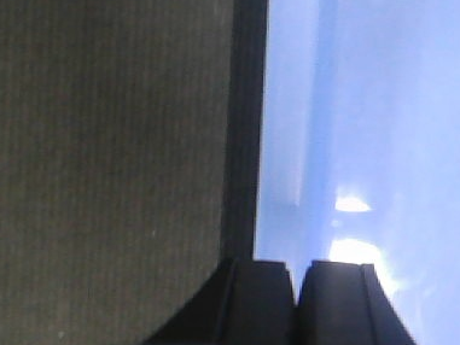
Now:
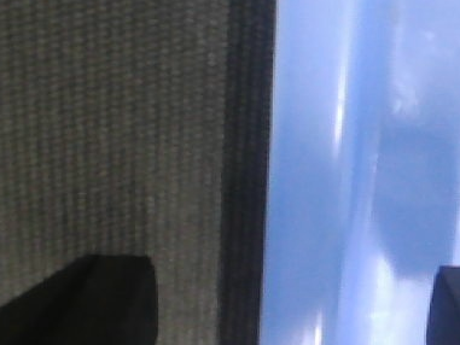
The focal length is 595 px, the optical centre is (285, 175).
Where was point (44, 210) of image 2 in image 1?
[100, 130]
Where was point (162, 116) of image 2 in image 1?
[187, 62]
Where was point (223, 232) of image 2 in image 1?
[229, 147]
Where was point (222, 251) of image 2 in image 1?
[228, 162]
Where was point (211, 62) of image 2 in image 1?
[222, 26]
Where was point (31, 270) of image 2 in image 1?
[88, 177]
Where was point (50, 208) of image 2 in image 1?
[105, 129]
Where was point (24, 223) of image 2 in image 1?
[85, 140]
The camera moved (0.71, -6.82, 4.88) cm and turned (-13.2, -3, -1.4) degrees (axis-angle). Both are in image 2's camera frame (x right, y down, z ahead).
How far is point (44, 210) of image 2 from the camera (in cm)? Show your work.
Match in image 1: (100, 130)
Lens distortion: small
With the camera's turn undone = (100, 130) rotated by (13.2, 3, 1.4) degrees = (129, -15)
Shift in y = -15 − 210 = -225 px
Pixels from centre = -15 − 175 = -190 px
Depth = (focal length × move down − pixels from centre × move ahead) ÷ shift = (595 × (-6.82) − (-190) × 4.88) ÷ (-225) = (-4057.9 − (-927.2)) ÷ (-225) = -3130.7 ÷ (-225) = 13.9 cm
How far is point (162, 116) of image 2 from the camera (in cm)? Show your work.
Match in image 1: (187, 62)
Lens distortion: small
With the camera's turn undone = (187, 62) rotated by (13.2, 3, 1.4) degrees = (217, -90)
Shift in y = -90 − 116 = -206 px
Pixels from centre = -90 − 175 = -265 px
Depth = (focal length × move down − pixels from centre × move ahead) ÷ shift = (595 × (-6.82) − (-265) × 4.88) ÷ (-206) = (-4057.9 − (-1293.2)) ÷ (-206) = -2764.7 ÷ (-206) = 13.4 cm
